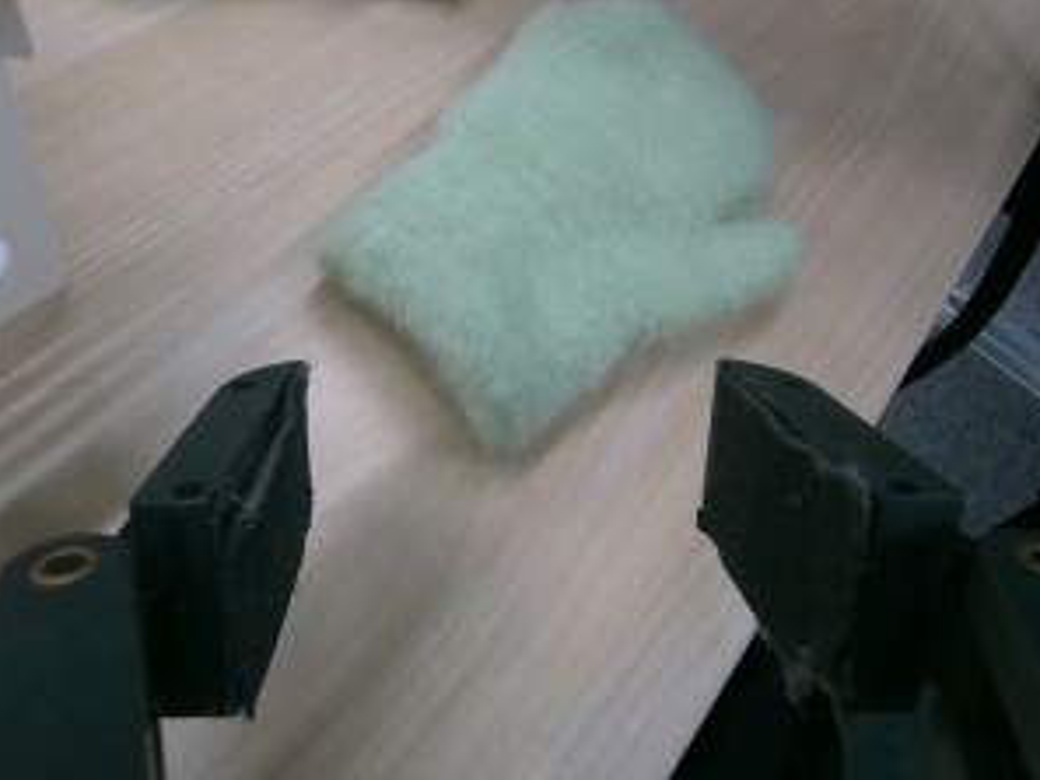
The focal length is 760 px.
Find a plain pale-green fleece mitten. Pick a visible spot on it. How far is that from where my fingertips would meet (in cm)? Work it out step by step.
Where the fingertips would meet: pixel (520, 403), depth ~ 11.2 cm
Plain pale-green fleece mitten: pixel (562, 239), depth ~ 15.1 cm
Forward = object depth - fingertip depth = 15.1 - 11.2 = 3.9 cm
Right of the fingertips ~ 1.2 cm
Down from the fingertips ~ -3.0 cm
Distance = sqrt(forward**2 + right**2 + down**2) = sqrt(3.9**2 + 1.2**2 + (-3.0)**2) = 5.1 cm
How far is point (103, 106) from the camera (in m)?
0.168
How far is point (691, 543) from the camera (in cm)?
14.8
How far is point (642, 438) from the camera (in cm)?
15.7
